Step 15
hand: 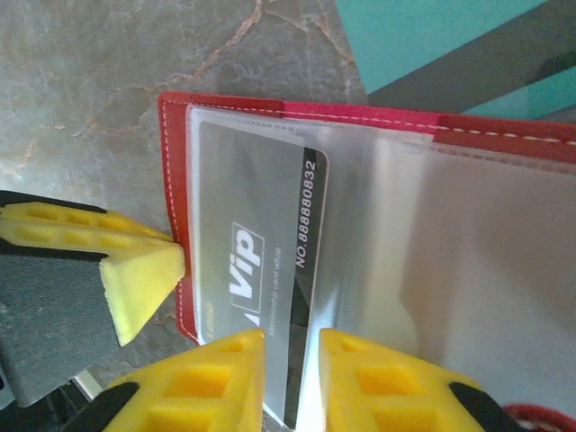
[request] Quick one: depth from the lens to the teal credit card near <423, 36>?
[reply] 7.4 centimetres
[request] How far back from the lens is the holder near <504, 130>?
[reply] 6.4 centimetres
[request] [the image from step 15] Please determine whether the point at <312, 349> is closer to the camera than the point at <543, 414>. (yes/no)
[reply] no
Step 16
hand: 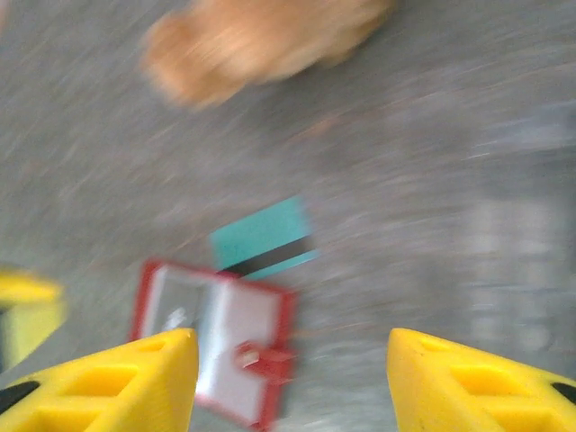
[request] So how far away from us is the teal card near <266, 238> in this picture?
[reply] 29.4 centimetres
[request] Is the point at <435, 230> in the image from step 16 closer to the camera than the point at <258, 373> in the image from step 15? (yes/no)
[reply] no
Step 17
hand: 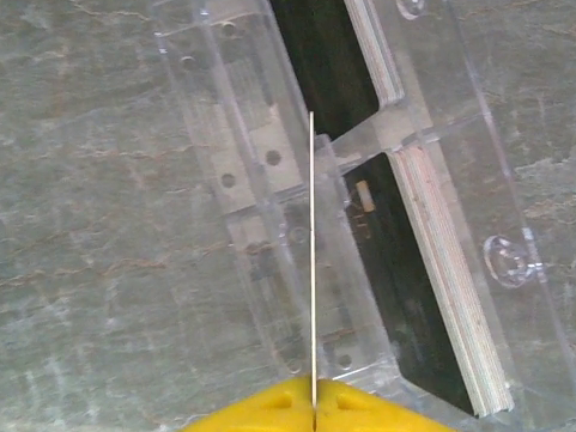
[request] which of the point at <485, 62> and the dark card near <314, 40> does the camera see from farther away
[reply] the point at <485, 62>
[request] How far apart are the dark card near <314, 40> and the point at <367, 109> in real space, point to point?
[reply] 3.6 centimetres
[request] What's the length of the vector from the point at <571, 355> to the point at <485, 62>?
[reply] 15.9 centimetres
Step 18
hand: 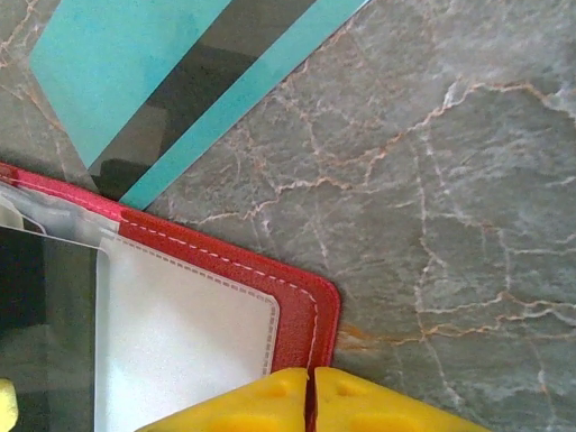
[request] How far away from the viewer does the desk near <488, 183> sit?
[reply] 6.9 centimetres
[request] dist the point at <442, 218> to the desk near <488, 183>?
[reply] 0.9 centimetres
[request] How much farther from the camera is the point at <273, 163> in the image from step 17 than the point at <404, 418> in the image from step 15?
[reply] 17.9 centimetres
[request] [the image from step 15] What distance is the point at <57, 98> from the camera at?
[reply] 19.8 centimetres
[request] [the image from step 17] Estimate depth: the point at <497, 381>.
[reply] 13.5 centimetres
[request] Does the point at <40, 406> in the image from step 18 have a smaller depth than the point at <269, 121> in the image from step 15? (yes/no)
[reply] no
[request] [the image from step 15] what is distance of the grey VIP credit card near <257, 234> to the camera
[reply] 10.1 centimetres
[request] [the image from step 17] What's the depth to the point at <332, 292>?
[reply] 23.5 centimetres
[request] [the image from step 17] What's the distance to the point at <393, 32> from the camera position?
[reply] 23.8 centimetres
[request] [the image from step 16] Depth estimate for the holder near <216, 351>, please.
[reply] 28.0 centimetres
